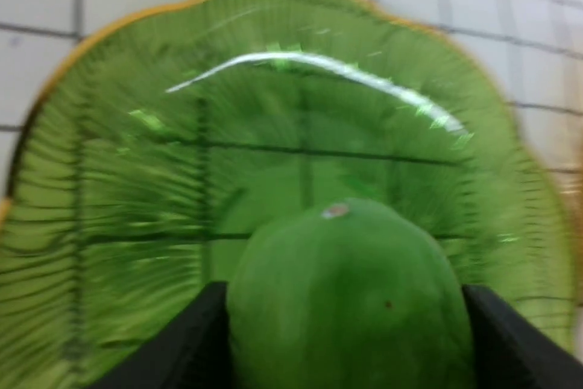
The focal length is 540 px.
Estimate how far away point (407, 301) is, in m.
0.093
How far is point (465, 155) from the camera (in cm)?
28.1
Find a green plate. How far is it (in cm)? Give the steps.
Pixel: (262, 102)
Edges: (4, 203), (525, 150)
Apparent span = sqrt((525 - 4)**2 + (203 - 150)**2) = 524 px
Actual span ~ 22.2 cm
Distance from the camera = focal length * actual span / apparent span = 540 * 22.2 / 524 = 22.9 cm
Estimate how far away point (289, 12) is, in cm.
22.1
